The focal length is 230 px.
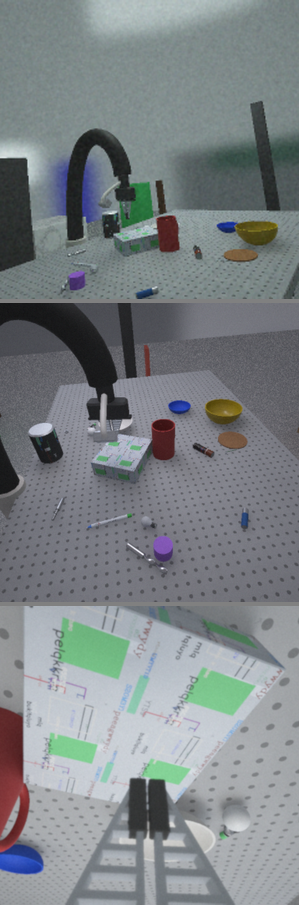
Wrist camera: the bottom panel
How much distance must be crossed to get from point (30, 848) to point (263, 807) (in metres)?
0.364

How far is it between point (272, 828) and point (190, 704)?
291 millimetres

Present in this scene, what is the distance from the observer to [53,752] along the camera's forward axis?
6.51 inches

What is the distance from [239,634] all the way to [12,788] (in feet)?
0.628

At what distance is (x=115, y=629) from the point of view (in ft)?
0.360

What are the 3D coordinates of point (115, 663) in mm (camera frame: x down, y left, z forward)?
(-48, 18, 121)

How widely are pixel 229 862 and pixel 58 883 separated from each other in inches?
15.15

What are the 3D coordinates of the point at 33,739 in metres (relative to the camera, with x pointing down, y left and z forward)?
(-0.011, 0.080, 0.156)

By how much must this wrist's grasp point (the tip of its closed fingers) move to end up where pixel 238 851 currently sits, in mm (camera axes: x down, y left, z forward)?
(148, -148, 304)

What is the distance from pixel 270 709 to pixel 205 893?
1.720 feet

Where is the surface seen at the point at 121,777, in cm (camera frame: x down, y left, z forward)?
(1.8, 2.2, 18.7)

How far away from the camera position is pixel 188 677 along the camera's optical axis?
12.8 cm

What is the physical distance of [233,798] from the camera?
0.298m

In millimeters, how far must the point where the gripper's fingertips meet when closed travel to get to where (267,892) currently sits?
614

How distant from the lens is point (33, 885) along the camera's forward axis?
1.796 ft

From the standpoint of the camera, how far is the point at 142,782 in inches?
3.84

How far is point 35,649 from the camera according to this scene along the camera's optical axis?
0.114 metres

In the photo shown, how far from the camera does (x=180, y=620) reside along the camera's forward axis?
12.3cm

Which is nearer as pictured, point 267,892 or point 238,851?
point 238,851

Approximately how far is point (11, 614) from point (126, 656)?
9.3cm

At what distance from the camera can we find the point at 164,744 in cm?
16.2
